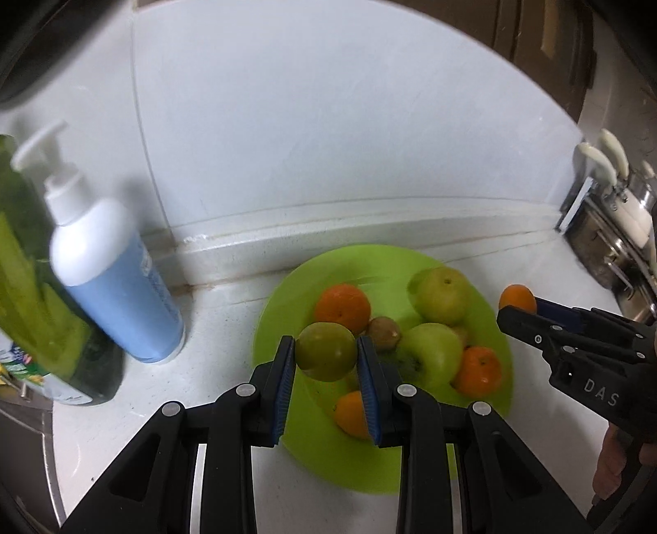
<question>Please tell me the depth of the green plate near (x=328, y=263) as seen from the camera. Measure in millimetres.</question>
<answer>about 231mm</answer>
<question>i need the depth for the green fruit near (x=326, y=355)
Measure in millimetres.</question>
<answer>about 105mm</answer>
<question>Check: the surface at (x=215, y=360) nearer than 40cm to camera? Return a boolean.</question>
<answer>true</answer>
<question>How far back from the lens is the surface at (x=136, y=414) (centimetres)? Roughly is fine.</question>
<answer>about 14cm</answer>
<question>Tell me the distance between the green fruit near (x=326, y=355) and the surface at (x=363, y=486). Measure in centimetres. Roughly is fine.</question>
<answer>about 10cm</answer>
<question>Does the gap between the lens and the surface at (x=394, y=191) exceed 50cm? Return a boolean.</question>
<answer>false</answer>
